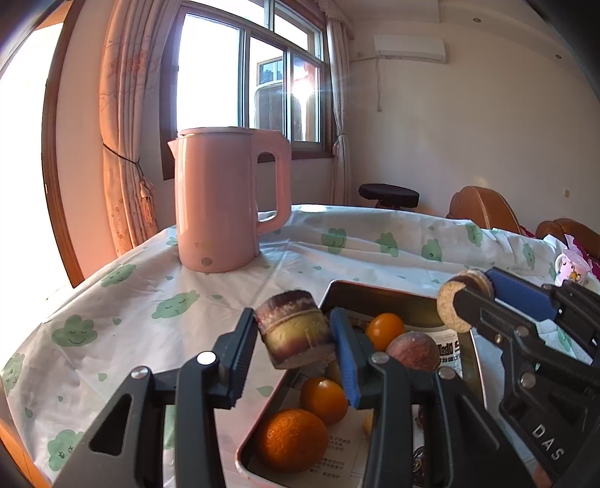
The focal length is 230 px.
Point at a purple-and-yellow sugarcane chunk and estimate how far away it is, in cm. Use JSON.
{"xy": [294, 330], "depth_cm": 9.3}
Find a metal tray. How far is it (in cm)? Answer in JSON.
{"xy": [339, 291], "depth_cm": 24.0}
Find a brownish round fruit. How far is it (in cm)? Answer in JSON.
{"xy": [413, 351], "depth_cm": 14.9}
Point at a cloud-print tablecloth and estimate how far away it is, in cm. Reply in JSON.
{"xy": [150, 285], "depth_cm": 28.6}
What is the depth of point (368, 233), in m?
0.401
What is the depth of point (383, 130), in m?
2.082
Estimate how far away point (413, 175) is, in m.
2.119
